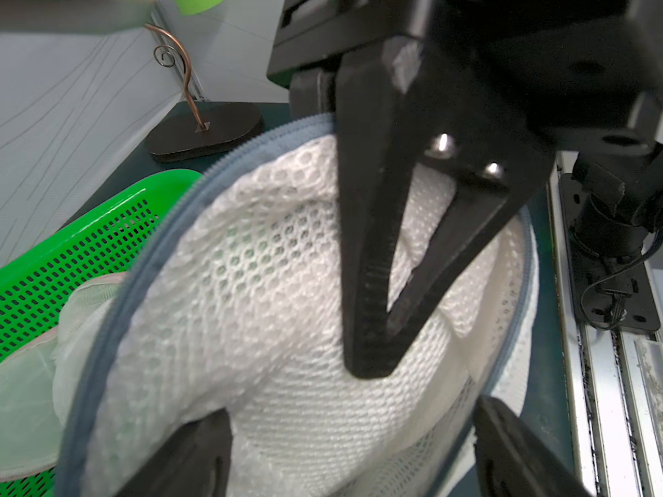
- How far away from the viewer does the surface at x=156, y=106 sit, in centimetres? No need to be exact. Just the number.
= 74
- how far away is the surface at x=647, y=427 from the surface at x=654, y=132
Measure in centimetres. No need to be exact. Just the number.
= 33
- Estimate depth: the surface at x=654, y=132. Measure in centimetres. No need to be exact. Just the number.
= 7
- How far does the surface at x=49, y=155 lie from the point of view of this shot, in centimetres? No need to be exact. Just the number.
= 57
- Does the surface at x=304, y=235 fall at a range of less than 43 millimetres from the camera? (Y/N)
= N
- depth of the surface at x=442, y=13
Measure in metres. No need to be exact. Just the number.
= 0.06
